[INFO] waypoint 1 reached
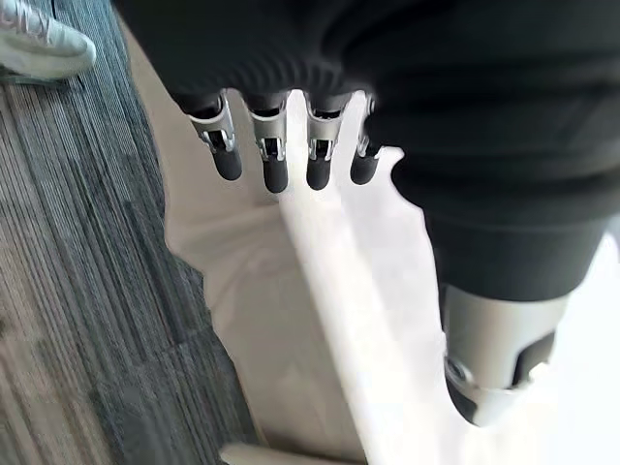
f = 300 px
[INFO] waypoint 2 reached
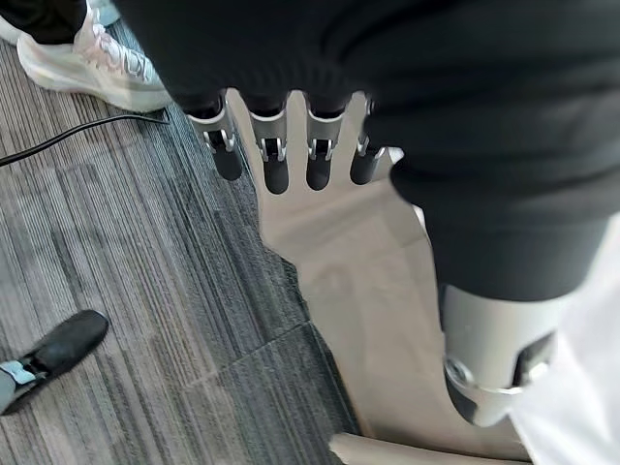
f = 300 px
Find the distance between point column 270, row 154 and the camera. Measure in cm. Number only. 15.4
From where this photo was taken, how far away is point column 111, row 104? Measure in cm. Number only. 60.5
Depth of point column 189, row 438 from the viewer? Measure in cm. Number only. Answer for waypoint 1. 57.7
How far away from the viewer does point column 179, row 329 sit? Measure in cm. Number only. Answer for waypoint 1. 59.6
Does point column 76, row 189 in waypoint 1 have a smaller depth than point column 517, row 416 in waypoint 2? no
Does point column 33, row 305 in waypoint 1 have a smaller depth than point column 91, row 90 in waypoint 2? yes
